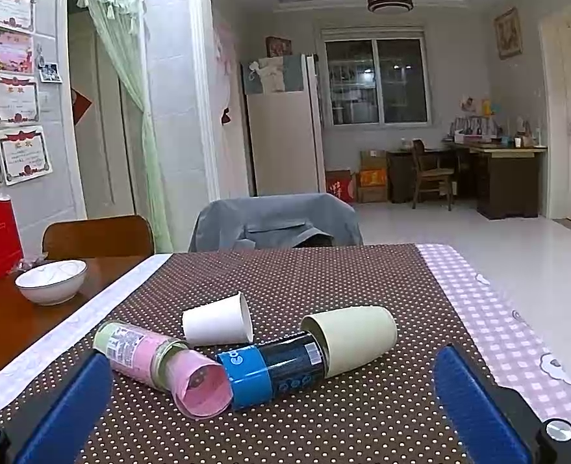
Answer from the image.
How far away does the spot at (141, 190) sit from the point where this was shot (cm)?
253.1 cm
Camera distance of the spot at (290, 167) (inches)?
159.6 in
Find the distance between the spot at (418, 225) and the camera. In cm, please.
369.1 cm
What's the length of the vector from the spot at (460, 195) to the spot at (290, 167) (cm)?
215.4 cm
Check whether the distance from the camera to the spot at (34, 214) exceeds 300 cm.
nope
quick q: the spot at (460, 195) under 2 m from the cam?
nope
